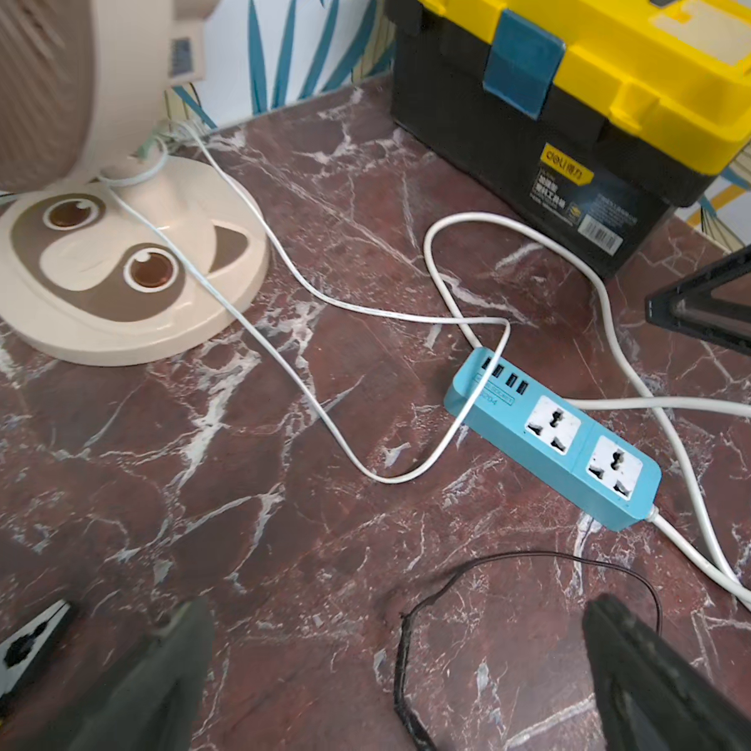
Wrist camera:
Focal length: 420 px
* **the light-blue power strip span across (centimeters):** 5.7
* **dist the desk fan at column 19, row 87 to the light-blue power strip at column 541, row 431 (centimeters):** 33.5
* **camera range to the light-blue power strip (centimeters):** 30.8
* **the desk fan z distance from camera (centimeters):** 18.0
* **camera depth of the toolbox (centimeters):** 33.8
